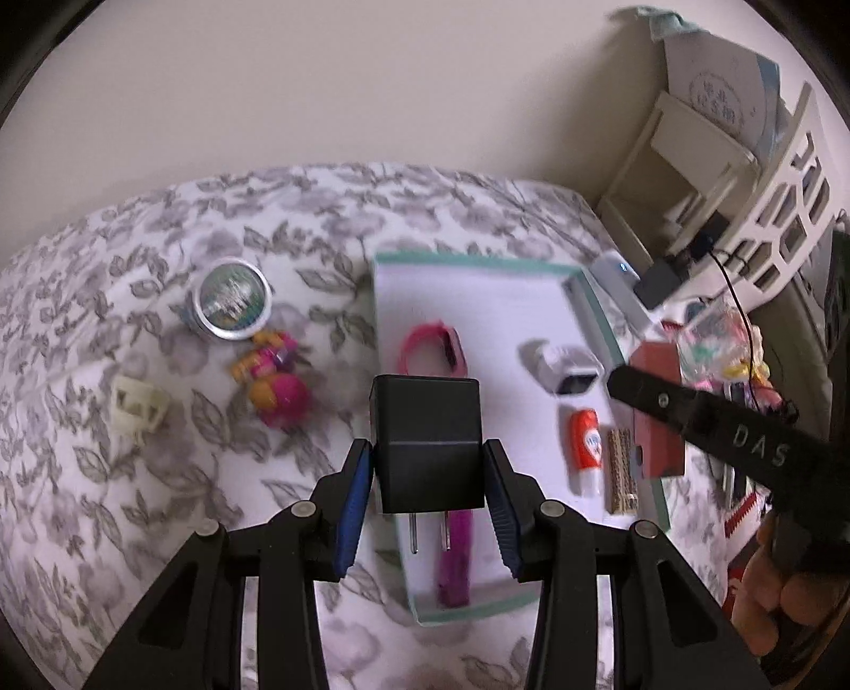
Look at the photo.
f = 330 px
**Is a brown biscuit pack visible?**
no

**Locate the black cube-shaped plug adapter with one point.**
(426, 441)

